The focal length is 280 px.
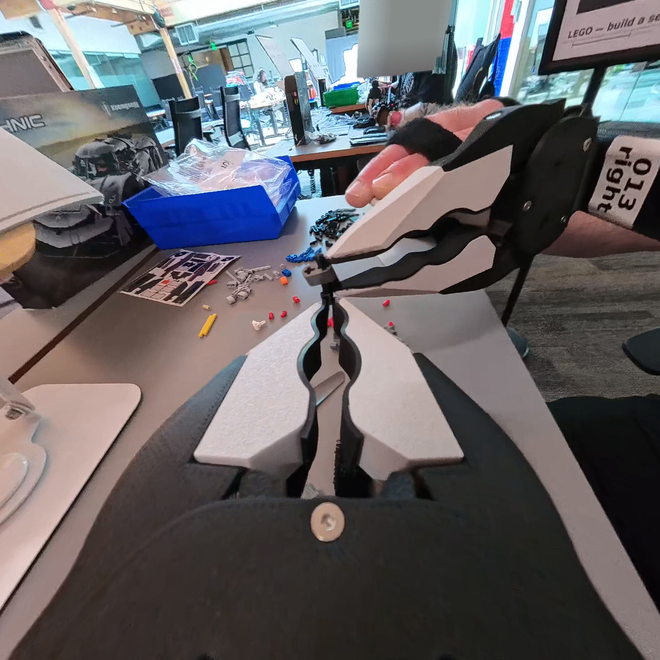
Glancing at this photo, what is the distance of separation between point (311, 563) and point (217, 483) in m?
0.03

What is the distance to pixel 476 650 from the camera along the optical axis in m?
0.04

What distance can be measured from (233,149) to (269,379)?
2.216 ft

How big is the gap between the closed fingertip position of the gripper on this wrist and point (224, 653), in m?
0.13

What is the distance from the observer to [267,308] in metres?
0.38

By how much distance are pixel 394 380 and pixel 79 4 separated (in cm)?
779.5

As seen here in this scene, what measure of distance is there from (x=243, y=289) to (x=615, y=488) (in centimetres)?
52.5

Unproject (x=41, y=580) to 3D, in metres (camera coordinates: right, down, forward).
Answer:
(-0.198, 0.172, 0.190)

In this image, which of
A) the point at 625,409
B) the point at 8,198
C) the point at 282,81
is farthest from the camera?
the point at 282,81

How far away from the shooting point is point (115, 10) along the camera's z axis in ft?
15.53

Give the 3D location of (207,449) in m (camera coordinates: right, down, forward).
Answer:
(-0.029, 0.028, 0.065)

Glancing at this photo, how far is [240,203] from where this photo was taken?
494mm

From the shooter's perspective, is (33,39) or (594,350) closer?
(33,39)

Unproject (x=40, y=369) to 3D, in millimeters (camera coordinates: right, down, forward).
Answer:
(-373, 51, 356)

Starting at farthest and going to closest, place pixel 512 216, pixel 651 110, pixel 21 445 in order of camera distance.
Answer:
1. pixel 651 110
2. pixel 21 445
3. pixel 512 216

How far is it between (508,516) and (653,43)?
97.4 centimetres

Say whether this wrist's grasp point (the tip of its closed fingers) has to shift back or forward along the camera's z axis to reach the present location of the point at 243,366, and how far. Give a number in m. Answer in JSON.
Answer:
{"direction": "back", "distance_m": 0.062}

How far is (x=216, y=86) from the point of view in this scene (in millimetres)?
4918

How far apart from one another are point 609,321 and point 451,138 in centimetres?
159.9

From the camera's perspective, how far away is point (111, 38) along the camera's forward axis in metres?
4.79

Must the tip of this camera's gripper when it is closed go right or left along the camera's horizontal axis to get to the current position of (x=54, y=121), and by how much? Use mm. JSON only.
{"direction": "left", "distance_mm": 438}

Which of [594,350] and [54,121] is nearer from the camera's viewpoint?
[54,121]

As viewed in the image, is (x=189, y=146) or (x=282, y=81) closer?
(x=189, y=146)

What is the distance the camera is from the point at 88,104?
0.48 m

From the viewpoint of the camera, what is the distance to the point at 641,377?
101.8cm

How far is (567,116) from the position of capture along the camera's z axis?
141mm

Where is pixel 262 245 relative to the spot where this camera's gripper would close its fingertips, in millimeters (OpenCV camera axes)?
(-130, -146, 381)
